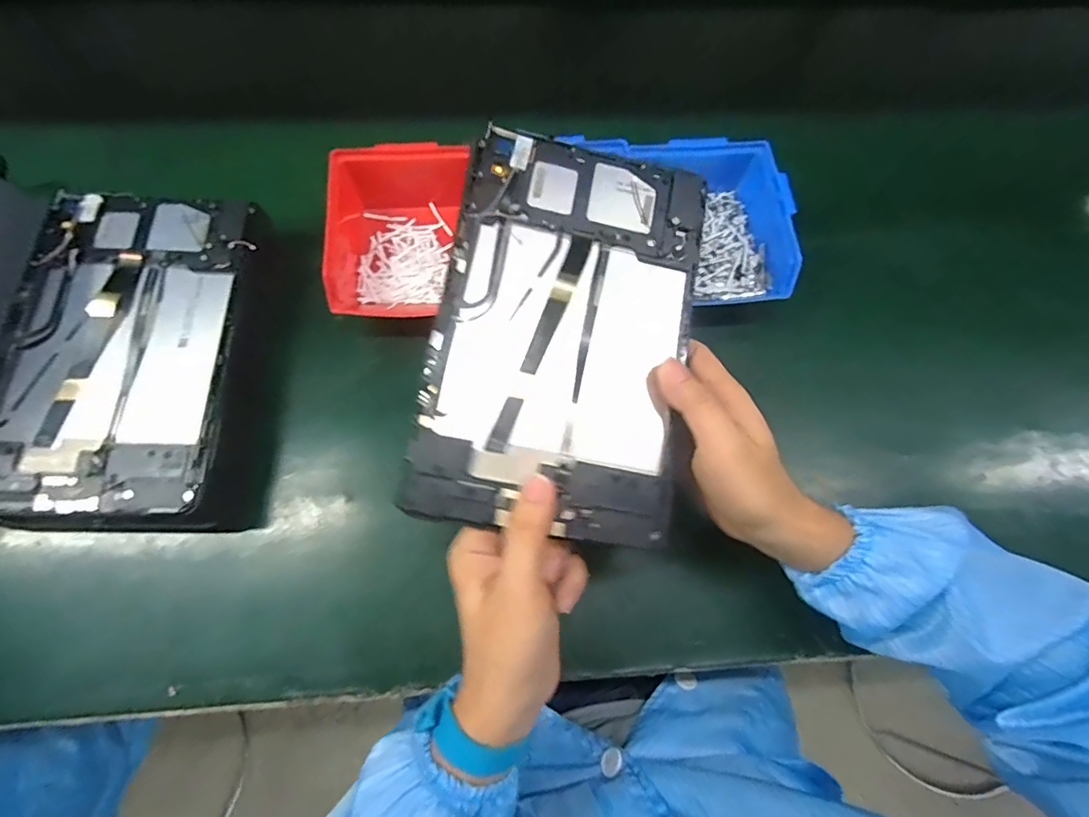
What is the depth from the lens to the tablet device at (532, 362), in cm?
29.9
